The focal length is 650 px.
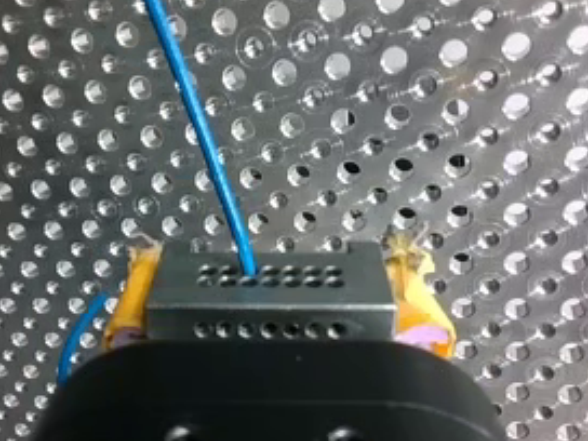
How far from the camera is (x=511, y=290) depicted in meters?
0.282

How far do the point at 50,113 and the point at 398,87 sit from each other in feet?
0.523

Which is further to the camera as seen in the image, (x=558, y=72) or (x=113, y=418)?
(x=558, y=72)

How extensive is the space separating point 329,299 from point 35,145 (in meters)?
0.247

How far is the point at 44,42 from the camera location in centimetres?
29.1

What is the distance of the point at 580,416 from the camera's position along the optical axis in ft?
0.974

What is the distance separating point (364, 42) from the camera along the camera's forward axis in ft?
0.844

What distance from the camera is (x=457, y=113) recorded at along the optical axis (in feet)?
0.850

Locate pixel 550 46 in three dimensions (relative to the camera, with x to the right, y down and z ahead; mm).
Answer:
(93, -63, 243)

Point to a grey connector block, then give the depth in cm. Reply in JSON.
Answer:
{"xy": [266, 305], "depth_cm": 10.7}

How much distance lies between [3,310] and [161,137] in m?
0.146

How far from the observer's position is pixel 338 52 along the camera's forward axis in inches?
10.27

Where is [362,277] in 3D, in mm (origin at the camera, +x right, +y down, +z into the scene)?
(12, 10, 114)

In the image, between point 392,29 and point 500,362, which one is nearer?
point 392,29

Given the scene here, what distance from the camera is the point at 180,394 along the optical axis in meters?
0.080

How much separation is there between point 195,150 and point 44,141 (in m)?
0.076

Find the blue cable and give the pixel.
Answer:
(191, 109)

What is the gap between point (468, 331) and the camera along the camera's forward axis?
294 millimetres

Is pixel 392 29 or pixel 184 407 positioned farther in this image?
pixel 392 29
